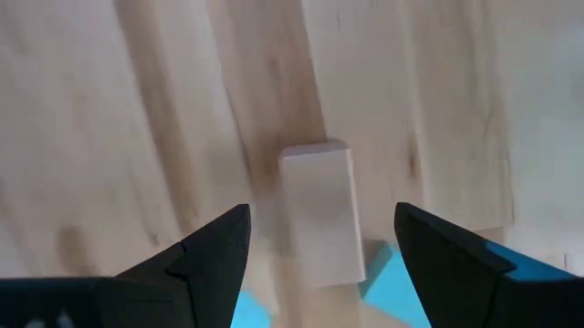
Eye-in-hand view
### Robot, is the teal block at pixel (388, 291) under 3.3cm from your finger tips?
no

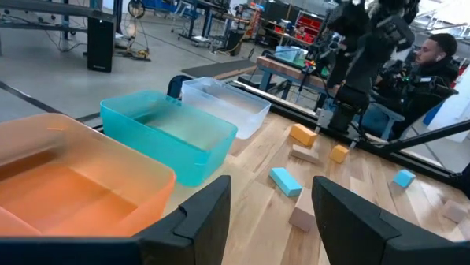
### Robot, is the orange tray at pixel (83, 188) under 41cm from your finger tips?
yes

